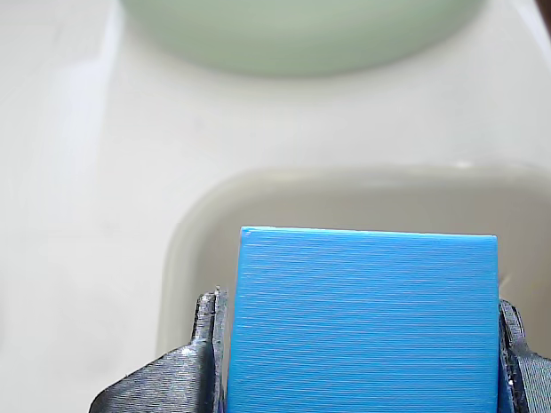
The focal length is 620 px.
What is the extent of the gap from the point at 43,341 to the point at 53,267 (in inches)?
2.02

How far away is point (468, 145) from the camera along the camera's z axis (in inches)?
14.89

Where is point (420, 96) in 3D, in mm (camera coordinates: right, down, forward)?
(99, -75, 403)

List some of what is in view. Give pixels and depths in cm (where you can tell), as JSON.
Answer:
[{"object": "white bin", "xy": [191, 253], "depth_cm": 36.7}, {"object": "blue cube", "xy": [364, 325]}]

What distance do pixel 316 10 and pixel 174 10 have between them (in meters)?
0.117

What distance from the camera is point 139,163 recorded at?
40.6 cm

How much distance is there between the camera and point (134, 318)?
35.0cm

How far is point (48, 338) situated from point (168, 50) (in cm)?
23.6

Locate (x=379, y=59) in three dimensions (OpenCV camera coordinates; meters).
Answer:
(0.074, -0.105, 0.422)

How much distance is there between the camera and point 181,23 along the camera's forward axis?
18.33 inches

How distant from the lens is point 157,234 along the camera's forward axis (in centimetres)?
37.7

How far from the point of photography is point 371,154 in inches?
15.14

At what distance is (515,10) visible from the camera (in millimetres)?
434

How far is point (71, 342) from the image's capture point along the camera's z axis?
0.346m

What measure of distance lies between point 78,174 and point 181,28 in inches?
5.69
